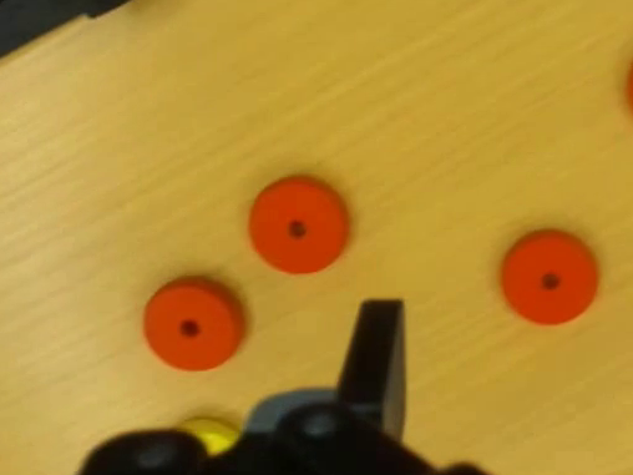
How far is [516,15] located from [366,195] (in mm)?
88

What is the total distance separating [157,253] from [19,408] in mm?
90

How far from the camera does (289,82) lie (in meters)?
0.34

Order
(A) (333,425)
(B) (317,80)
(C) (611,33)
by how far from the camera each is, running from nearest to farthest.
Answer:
1. (A) (333,425)
2. (C) (611,33)
3. (B) (317,80)

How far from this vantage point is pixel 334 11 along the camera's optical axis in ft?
1.09

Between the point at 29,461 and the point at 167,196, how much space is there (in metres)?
0.13

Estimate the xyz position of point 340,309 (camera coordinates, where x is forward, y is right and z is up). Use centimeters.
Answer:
(36.6, 1.0, -2.8)

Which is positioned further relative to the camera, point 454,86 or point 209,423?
point 209,423

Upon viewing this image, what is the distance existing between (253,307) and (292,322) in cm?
1.6

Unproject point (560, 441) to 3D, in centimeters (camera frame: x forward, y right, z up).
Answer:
(36.8, 10.0, -8.4)

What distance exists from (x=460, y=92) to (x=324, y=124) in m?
0.05

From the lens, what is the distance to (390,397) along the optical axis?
130 millimetres

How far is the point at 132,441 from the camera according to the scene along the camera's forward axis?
11.3 cm

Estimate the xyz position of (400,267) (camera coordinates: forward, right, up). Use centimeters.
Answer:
(35.7, 3.3, -1.2)

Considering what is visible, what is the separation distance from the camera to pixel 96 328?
1.260ft

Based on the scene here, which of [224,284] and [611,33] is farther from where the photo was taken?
[224,284]

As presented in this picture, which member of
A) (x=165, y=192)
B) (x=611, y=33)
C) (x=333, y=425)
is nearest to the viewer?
(x=333, y=425)

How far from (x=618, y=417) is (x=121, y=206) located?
21.3 centimetres

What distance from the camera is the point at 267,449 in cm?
11.8

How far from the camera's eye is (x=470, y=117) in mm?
336

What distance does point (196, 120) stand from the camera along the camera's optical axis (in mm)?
353

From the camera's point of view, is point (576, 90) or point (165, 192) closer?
point (576, 90)

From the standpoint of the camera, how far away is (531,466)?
373mm
